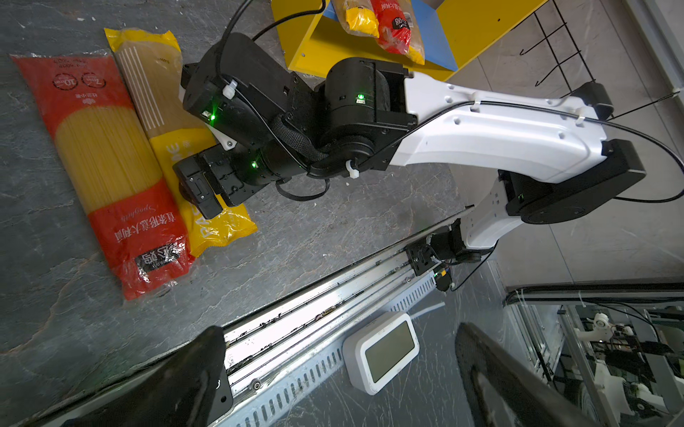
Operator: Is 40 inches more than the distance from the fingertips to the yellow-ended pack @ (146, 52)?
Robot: yes
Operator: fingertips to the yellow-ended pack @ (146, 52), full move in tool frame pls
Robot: left 10.5 inches, up 4.4 inches, forward 12.8 inches
